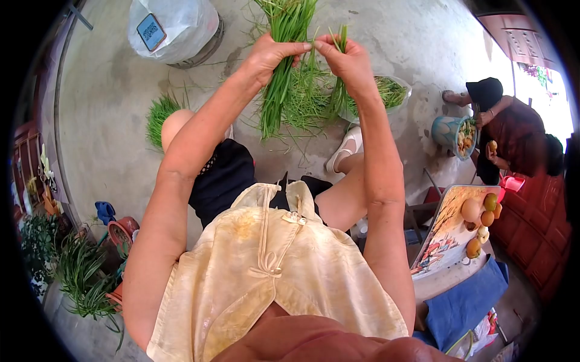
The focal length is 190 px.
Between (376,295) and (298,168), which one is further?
(298,168)

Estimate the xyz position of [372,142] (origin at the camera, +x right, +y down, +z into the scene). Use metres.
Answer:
(0.139, -0.061, 0.302)

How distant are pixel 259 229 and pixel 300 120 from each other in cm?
60.2

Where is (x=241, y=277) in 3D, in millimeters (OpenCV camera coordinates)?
(-62, 120, 194)

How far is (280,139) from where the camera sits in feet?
2.661

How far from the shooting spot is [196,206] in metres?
0.415

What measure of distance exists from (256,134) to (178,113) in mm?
488

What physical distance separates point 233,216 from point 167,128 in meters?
0.223

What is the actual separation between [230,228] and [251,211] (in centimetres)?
7.0

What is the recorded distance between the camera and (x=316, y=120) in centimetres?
78.8

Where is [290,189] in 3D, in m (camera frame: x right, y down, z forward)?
(-0.006, 0.037, 0.570)

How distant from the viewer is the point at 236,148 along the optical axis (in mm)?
531

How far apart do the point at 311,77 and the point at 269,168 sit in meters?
0.445

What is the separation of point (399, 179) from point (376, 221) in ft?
0.295

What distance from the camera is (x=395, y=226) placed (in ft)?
0.925

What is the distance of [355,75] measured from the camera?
240mm

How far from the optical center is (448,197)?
38.6 cm

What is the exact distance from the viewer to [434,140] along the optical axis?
85.4 cm

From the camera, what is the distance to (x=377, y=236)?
10.98 inches
